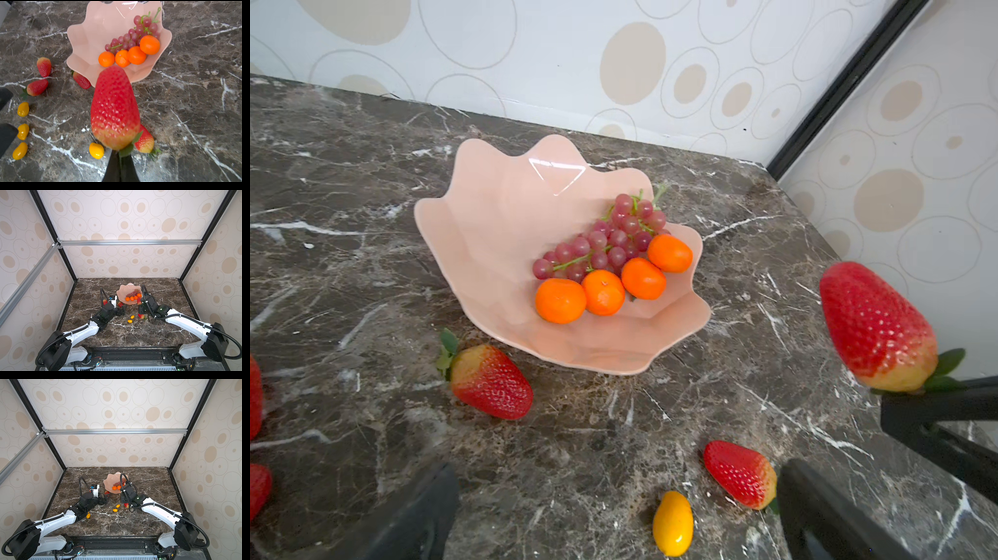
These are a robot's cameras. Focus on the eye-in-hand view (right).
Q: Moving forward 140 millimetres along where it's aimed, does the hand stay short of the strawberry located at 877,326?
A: no
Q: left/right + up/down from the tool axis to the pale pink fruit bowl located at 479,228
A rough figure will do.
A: 117 millimetres to the left, 4 millimetres up
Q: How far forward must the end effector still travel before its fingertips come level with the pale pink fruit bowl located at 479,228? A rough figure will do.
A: 226 millimetres
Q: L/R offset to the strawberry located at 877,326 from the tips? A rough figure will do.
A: 117 millimetres to the right
